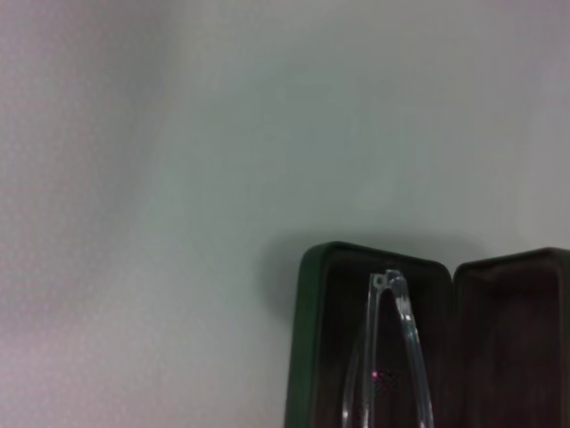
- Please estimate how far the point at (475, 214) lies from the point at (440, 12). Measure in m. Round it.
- 0.11 meters
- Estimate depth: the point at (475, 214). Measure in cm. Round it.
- 27 centimeters
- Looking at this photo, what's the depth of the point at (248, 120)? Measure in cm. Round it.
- 24 centimeters
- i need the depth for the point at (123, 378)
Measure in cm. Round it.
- 20 centimeters
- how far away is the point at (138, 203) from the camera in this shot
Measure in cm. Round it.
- 21 centimeters
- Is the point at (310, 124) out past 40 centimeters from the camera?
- no
